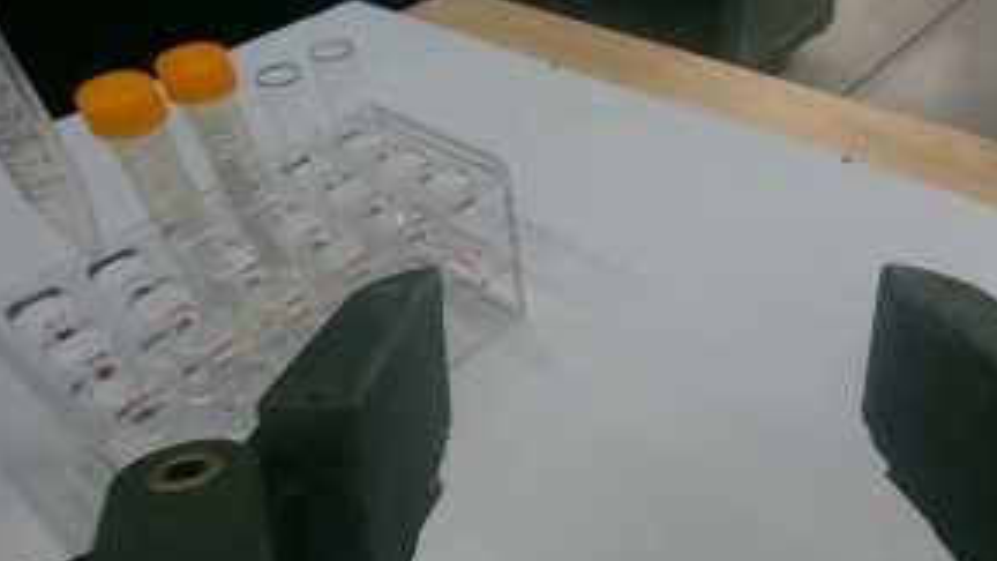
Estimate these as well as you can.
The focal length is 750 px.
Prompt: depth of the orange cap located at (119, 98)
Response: 8.2 in.

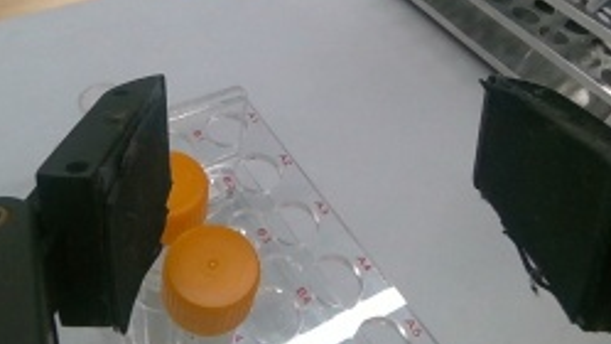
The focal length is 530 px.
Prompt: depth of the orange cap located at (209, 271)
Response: 4.3 in.

